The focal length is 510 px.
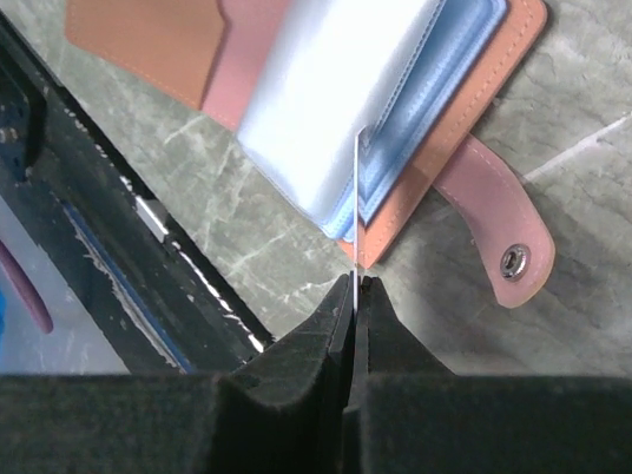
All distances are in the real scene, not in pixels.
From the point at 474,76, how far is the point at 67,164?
0.924 ft

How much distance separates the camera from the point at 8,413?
35mm

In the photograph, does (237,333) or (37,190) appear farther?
(37,190)

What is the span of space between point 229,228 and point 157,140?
63mm

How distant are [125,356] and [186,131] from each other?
0.17 m

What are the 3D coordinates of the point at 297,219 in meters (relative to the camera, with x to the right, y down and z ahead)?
(-0.007, -0.007, 0.212)

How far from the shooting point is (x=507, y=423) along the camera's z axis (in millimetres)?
30

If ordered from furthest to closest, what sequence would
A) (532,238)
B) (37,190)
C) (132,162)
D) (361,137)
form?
(37,190)
(132,162)
(361,137)
(532,238)

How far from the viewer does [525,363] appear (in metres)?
0.16

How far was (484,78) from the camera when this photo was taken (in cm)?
13.8

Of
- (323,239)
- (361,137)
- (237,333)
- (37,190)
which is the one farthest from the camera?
(37,190)

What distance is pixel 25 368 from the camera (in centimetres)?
49.5

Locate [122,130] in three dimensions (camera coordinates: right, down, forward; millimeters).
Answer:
(-103, -58, 287)

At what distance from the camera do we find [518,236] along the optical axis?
13.3 centimetres

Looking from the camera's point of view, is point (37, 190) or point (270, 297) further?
point (37, 190)

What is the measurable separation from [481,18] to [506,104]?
0.03 m

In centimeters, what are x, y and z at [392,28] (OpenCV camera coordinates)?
(2.1, -5.7, 13.6)

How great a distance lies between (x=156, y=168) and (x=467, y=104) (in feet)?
0.60

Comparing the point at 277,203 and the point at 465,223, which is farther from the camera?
the point at 277,203

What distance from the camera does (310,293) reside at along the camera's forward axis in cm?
21.8

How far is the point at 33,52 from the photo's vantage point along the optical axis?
0.34 m

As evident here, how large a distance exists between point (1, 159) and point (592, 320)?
392mm

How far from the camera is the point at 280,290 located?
23.1cm
